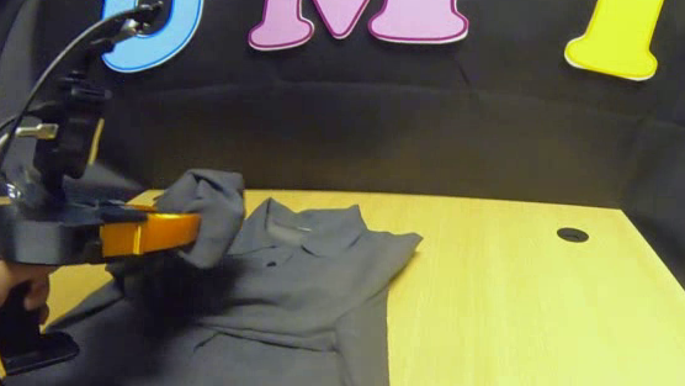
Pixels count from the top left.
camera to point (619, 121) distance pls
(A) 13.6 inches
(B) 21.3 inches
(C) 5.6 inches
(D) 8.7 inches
B
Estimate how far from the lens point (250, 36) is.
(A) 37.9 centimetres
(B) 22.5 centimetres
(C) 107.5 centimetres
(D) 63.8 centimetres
D
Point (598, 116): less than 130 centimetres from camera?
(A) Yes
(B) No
A
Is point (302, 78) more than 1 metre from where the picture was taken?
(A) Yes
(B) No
B
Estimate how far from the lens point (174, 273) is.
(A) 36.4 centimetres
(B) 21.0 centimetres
A
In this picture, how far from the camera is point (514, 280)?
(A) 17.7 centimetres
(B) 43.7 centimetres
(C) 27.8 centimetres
B
